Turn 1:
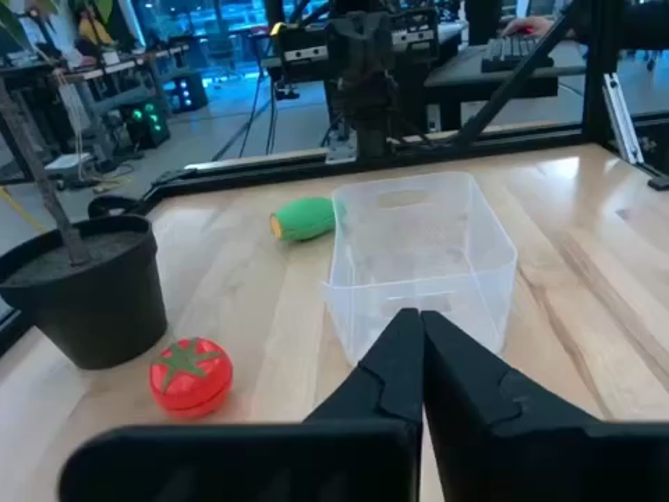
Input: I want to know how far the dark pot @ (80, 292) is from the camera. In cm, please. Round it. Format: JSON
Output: {"result_cm": 35}
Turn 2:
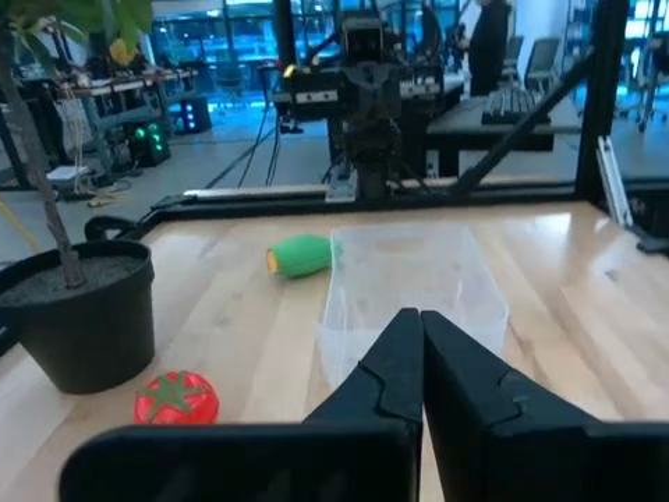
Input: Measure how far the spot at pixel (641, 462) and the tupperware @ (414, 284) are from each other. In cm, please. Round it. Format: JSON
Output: {"result_cm": 46}
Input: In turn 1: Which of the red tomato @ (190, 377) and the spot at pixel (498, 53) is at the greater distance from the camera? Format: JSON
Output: {"result": "spot at pixel (498, 53)"}
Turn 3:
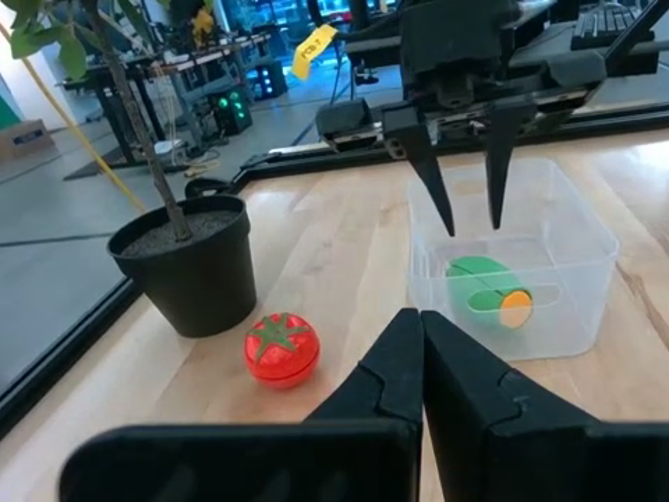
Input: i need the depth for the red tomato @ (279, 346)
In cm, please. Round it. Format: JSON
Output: {"result_cm": 32}
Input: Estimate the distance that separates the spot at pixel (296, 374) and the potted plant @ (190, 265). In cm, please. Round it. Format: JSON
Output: {"result_cm": 13}
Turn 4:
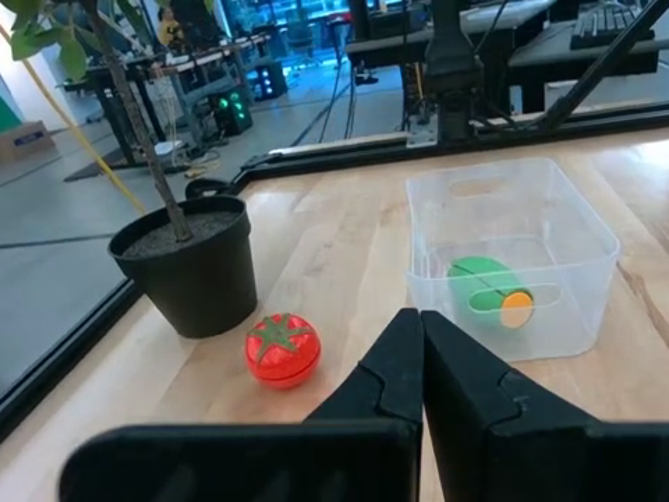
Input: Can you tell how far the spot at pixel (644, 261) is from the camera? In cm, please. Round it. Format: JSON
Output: {"result_cm": 37}
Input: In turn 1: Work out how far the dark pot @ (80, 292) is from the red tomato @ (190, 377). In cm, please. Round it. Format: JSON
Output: {"result_cm": 11}
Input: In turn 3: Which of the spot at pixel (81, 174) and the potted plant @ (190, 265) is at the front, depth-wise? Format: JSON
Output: {"result": "potted plant @ (190, 265)"}
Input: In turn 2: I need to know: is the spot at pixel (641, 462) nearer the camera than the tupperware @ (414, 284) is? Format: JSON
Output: {"result": true}
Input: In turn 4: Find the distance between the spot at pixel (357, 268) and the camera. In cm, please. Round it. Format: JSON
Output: {"result_cm": 47}
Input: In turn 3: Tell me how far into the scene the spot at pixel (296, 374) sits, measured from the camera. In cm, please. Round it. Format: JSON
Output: {"result_cm": 33}
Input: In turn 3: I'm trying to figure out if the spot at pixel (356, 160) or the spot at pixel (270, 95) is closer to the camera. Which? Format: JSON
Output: {"result": "spot at pixel (356, 160)"}
